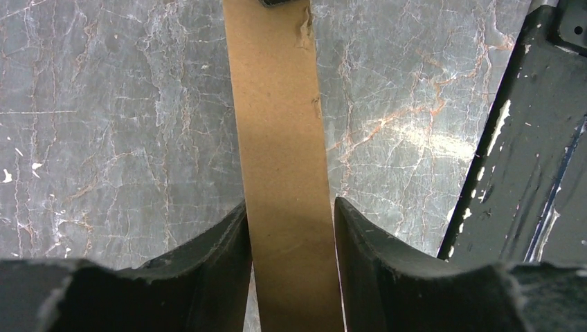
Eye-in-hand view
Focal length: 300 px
Query: What depth does the camera see the box at (277, 138) at?
Result: about 10.4 cm
Query: Which of pixel (113, 258) or pixel (279, 196) is the shorter distance from the camera?
Result: pixel (279, 196)
Query: Does pixel (354, 231) lie farther from the camera than pixel (513, 32)?
Result: no
Query: Answer this for the image: pixel (284, 44) closer to the camera than pixel (73, 241)?
Result: yes
Query: Say the depth of pixel (344, 151).
Result: about 23.6 cm
